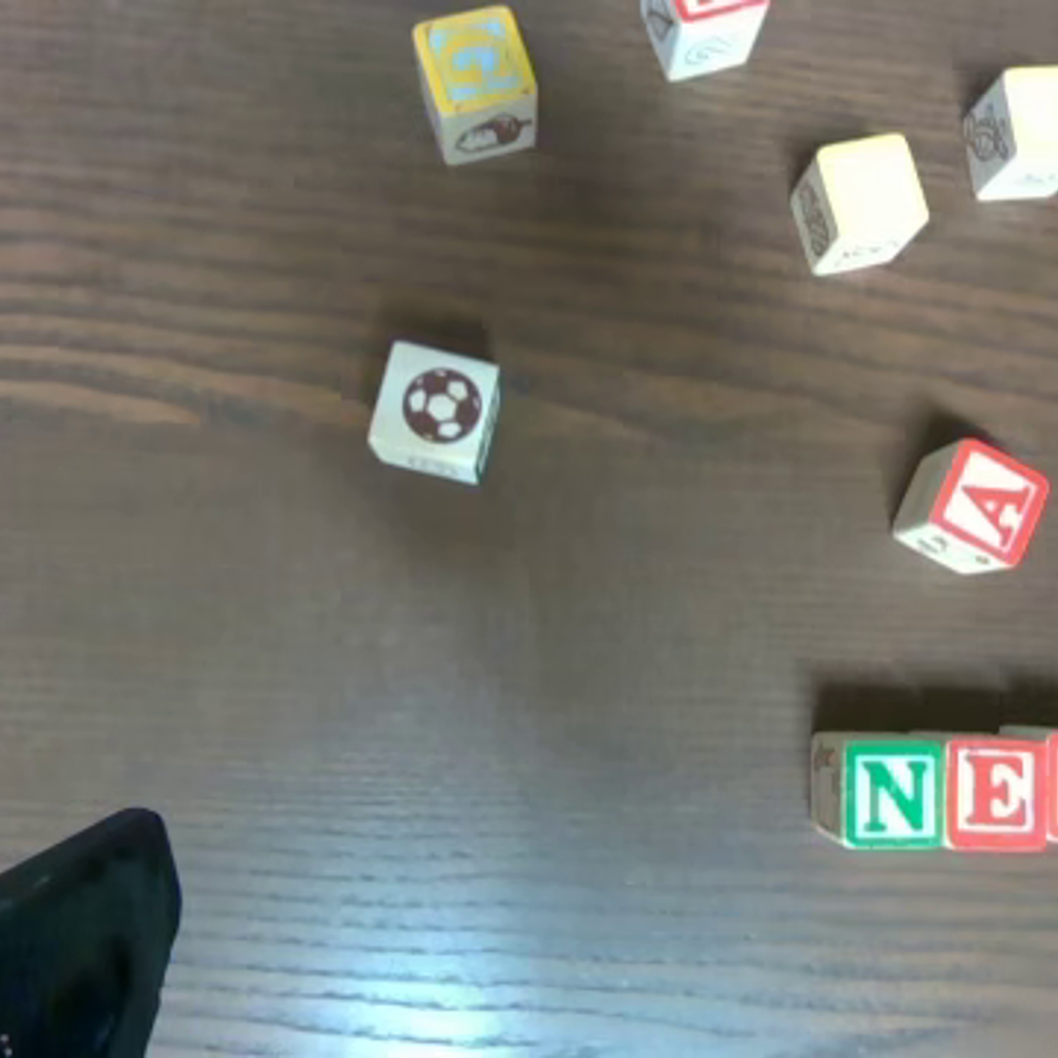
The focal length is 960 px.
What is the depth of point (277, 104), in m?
0.30
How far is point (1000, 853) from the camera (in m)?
0.30
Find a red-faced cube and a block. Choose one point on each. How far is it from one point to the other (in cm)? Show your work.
Red-faced cube: at (980, 495), depth ≈ 27.9 cm
Block: at (862, 216), depth ≈ 28.6 cm
Offset across the image ≈ 9.0 cm
Depth offset = 28.6 − 27.9 = 0.7 cm
Straight-line distance = √(offset across the image² + depth offset²) = √(9.0² + 0.7²) = 9.0 cm
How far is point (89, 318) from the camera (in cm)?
28.6
